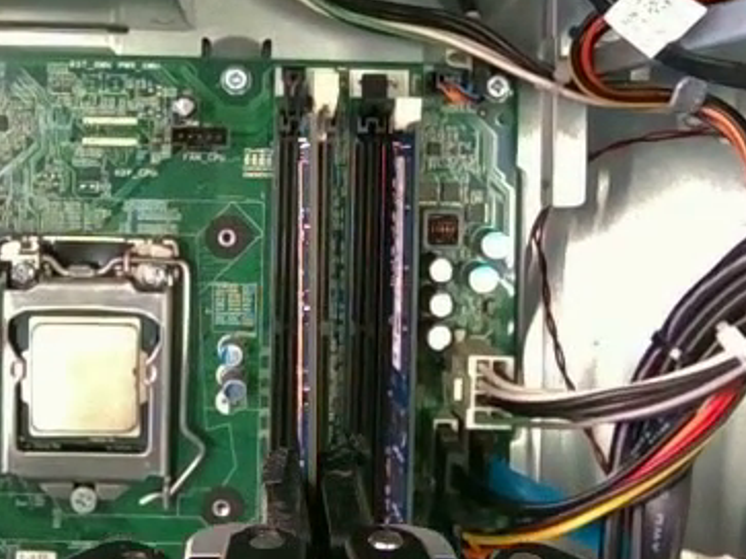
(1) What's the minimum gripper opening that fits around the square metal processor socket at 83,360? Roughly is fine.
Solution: Best guess: 3 centimetres.
